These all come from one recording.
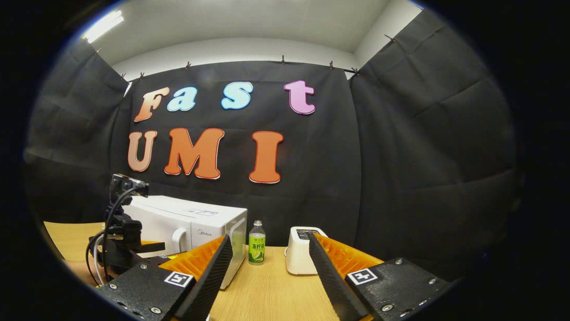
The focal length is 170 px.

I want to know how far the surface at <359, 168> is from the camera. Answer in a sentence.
The range from the camera to the surface at <359, 168> is 85.5 centimeters.
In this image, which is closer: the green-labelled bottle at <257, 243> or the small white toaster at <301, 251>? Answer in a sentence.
Looking at the green-labelled bottle at <257, 243> and the small white toaster at <301, 251>, the camera sits closer to the small white toaster.
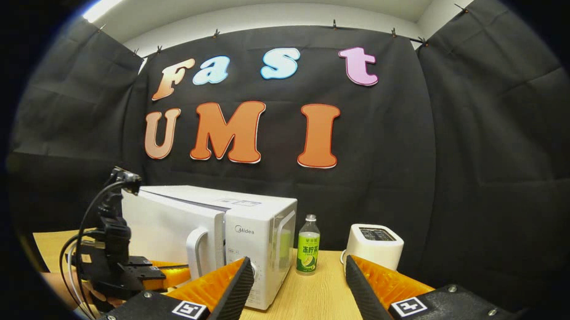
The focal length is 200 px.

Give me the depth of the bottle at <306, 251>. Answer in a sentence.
The camera's distance to the bottle at <306, 251> comes out to 48.7 centimeters.
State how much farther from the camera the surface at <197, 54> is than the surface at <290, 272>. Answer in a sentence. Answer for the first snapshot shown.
The camera's distance to the surface at <197, 54> is greater than its distance to the surface at <290, 272> by 91.4 centimeters.
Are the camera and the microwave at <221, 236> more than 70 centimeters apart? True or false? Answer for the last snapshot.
False
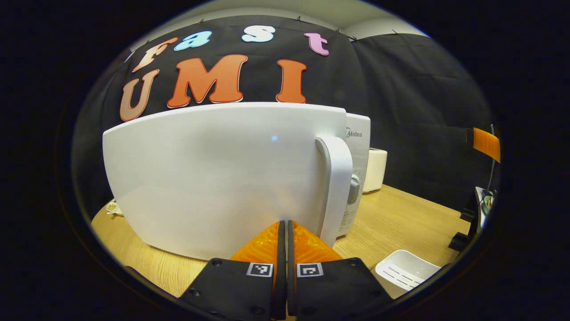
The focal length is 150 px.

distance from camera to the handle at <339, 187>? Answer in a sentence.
In this image, the depth of the handle at <339, 187> is roughly 11.7 centimeters.
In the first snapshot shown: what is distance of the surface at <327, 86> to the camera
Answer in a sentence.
The distance from the camera to the surface at <327, 86> is 96.4 centimeters.
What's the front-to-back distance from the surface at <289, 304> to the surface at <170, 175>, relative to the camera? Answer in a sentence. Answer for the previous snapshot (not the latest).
The extra depth of the surface at <170, 175> over the surface at <289, 304> is 52.3 centimeters.
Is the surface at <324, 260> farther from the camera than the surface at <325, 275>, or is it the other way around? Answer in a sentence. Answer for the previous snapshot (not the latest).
Checking the surface at <324, 260> against the surface at <325, 275>, the farther from the camera turns out to be the surface at <324, 260>.
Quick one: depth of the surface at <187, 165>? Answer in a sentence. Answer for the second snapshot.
The estimated depth of the surface at <187, 165> from the camera is 83.8 centimeters.
